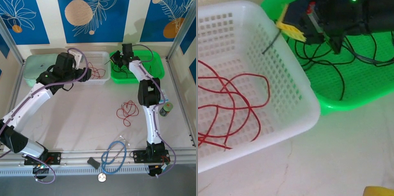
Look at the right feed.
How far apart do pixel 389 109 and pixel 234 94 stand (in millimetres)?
307

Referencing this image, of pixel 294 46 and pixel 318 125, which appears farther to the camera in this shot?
pixel 294 46

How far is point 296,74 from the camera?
15.06 inches

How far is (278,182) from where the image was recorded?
39.7 cm

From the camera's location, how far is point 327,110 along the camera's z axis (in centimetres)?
44.2

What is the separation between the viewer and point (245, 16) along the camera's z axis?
0.444 m

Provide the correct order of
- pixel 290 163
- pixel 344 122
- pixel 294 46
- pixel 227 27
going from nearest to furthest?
pixel 290 163 → pixel 227 27 → pixel 344 122 → pixel 294 46

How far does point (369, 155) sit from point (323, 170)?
9.0 centimetres

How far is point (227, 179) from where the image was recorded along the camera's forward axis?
1.248 ft

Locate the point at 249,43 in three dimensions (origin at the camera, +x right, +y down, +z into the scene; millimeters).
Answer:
(-87, -101, 464)

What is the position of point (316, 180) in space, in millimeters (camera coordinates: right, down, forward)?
(32, 136, 413)

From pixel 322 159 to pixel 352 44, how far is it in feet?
0.932

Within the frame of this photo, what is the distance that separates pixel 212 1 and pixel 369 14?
0.319 m

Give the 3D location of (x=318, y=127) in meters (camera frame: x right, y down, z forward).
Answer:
(0.040, 0.054, 0.465)

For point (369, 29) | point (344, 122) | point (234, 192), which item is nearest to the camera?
point (369, 29)

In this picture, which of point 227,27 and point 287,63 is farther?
point 227,27

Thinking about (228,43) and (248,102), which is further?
(228,43)

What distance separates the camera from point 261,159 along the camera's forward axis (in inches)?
16.10

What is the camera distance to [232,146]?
1.316ft

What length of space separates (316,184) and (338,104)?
0.447 ft

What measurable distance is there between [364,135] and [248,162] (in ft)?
0.718

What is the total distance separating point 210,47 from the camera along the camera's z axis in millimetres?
463

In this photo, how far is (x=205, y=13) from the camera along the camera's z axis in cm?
41.4
